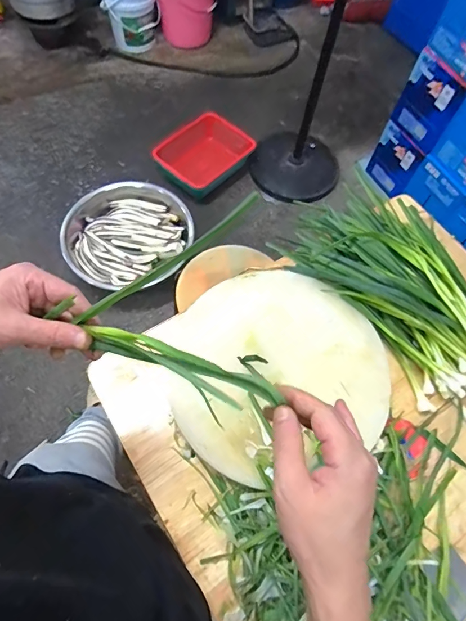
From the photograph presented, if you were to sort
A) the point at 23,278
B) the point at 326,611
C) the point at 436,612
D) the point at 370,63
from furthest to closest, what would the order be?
the point at 370,63, the point at 436,612, the point at 23,278, the point at 326,611

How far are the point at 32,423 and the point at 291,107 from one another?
1844mm

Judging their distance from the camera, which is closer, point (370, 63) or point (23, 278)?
point (23, 278)

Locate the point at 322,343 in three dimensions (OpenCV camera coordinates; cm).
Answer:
(15.6, 5.7, 69.5)

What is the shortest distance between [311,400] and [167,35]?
2366 millimetres

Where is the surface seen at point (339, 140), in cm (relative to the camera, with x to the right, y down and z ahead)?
(50.9, -81.5, 191.9)

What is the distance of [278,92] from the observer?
200.5 centimetres

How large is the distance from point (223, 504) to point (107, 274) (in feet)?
3.588

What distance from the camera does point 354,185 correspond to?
1838 millimetres

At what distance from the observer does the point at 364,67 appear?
194.7 cm

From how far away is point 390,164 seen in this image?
1699 millimetres

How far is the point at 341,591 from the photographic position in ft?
0.838

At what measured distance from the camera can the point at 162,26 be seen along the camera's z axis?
2.056 meters

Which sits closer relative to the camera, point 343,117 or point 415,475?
point 415,475

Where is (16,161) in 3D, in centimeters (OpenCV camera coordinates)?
(-97.7, -67.3, 180.0)

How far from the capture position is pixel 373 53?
6.693ft

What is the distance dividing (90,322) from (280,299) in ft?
1.352

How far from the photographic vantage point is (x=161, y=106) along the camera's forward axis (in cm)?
192.4

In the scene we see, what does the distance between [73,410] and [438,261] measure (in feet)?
3.983

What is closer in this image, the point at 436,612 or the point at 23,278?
the point at 23,278

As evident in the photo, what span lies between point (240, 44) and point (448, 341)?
207.9 cm

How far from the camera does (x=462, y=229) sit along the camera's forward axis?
1527 mm

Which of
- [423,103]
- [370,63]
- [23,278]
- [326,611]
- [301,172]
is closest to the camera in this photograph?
[326,611]
